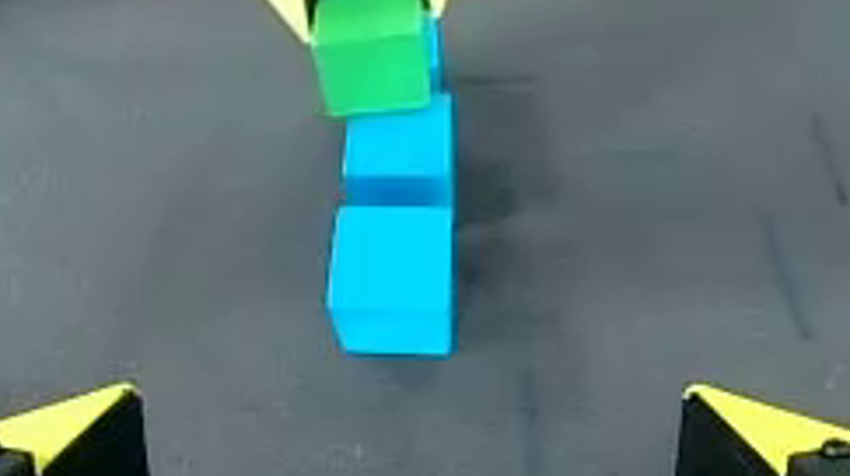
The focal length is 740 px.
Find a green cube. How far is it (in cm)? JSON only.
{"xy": [372, 61], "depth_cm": 19.8}
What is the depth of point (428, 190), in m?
0.205
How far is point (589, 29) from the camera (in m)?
0.277
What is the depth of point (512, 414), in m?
0.185
